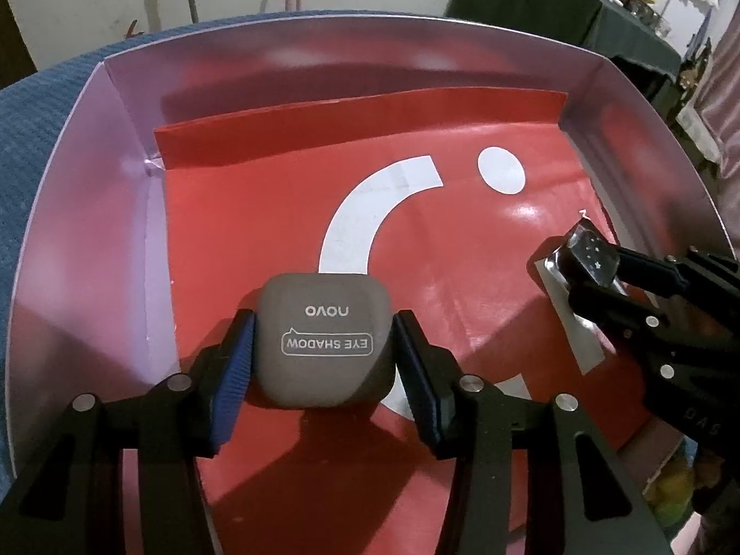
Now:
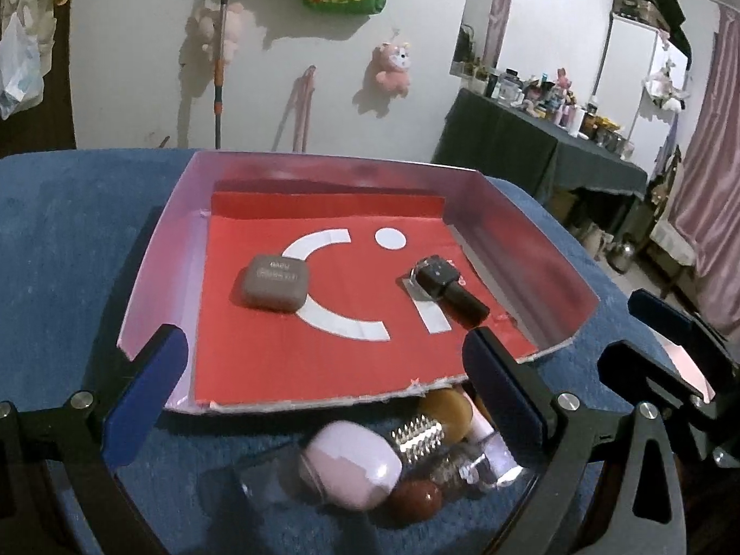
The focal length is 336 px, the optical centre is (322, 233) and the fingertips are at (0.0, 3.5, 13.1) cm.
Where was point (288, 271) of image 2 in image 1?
[350, 328]
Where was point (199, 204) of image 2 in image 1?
[140, 147]
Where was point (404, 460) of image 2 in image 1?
out of view
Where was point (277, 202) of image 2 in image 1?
[297, 119]
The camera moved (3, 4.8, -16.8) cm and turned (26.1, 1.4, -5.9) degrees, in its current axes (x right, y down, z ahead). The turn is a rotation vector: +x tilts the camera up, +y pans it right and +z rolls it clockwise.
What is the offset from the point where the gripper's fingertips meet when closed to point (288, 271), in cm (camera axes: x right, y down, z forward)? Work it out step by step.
In image 1: (350, 328)
Lens distortion: small
Corrected for the turn = (350, 328) rotated by (-26.1, -1.4, 5.9) degrees = (326, 537)
Shift in y = 537 - 271 = 266 px
Pixels from centre = 537 - 233 = 304 px
Depth = (focal length × move down - pixels from centre × move ahead) / shift = (336 × 4.8 - 304 × (-16.8)) / 266 = (1612.8 - (-5107.2)) / 266 = 6720 / 266 = 25.3 cm
Right of the camera = (x - centre x) × depth / focal length = (288 - 322) × 25.3 / 336 = -2.6 cm
Down from the camera = (y - centre y) × depth / focal length = (271 - 233) × 25.3 / 336 = 2.9 cm
From the fingertips = (right, down, depth) - fingertips = (-2.6, 2.9, 25.3) - (0.0, 3.5, 13.1) = (-2.6, -0.6, 12.2) cm
Would closing now pinch that exact spot? no
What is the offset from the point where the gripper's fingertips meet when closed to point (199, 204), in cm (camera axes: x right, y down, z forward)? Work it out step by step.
In image 1: (140, 147)
Lens distortion: noticeable, but triangulation still works here
Corrected for the turn = (140, 147) rotated by (-26.1, -1.4, 5.9) degrees = (135, 284)
Shift in y = 284 - 204 = 80 px
Pixels from centre = 284 - 233 = 51 px
Depth = (focal length × move down - pixels from centre × move ahead) / shift = (336 × 4.8 - 51 × (-16.8)) / 80 = (1612.8 - (-856.8)) / 80 = 2469.6 / 80 = 30.9 cm
Right of the camera ≈ -11.9 cm
Down from the camera ≈ -2.8 cm
From the fingertips = (right, down, depth) - fingertips = (-11.9, -2.8, 30.9) - (0.0, 3.5, 13.1) = (-11.9, -6.3, 17.8) cm
Would closing now pinch that exact spot? no
